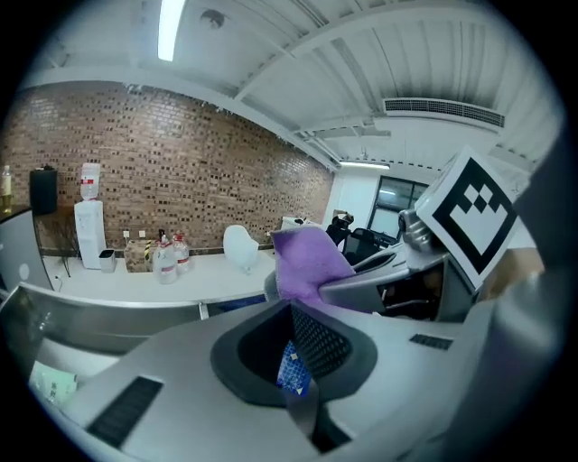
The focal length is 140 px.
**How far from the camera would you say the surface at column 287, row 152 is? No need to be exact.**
3.2 m

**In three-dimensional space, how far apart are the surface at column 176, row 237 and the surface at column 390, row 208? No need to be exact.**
5.5 m

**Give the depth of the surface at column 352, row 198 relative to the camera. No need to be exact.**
4.6 m

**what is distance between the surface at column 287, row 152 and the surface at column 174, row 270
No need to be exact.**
3.4 m

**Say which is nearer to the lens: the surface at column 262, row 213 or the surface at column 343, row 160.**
The surface at column 262, row 213

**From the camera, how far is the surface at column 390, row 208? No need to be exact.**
3.8 m

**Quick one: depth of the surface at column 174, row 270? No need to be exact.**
1.6 m

